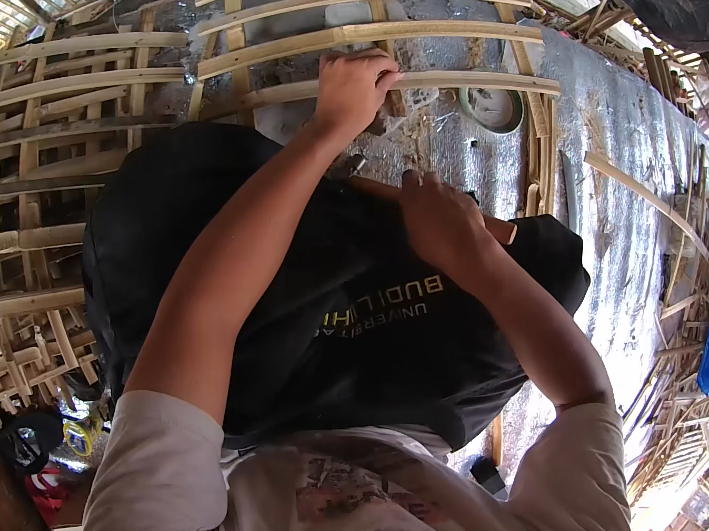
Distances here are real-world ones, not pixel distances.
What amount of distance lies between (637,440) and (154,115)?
1773mm

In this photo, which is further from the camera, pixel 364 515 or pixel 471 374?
pixel 471 374

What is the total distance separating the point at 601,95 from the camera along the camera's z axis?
54.1cm

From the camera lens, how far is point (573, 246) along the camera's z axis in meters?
0.396

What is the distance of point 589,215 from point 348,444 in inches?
26.66

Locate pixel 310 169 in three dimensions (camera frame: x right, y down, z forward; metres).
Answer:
(-0.044, -0.097, 0.316)

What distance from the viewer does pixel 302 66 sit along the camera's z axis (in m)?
0.445

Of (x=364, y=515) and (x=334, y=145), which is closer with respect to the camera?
(x=364, y=515)

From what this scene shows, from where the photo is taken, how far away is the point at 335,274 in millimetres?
373

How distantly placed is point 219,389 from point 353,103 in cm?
30.8

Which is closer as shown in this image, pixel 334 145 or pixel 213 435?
pixel 213 435

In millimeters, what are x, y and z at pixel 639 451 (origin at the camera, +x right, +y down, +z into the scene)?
(1249, 823, 813)

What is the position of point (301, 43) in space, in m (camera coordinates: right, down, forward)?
(-0.074, -0.302, 0.361)

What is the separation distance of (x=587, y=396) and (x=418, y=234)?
256mm

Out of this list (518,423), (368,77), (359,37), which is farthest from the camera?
(518,423)

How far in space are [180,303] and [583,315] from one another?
797 millimetres

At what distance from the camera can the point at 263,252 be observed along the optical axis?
0.282 metres

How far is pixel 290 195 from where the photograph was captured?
0.978 feet

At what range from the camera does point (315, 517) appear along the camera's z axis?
185 mm

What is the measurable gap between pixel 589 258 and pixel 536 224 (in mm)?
341

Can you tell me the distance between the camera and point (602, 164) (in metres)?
0.442

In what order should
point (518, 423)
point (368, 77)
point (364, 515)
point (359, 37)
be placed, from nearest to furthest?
point (364, 515), point (368, 77), point (359, 37), point (518, 423)

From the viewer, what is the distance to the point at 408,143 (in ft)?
1.629
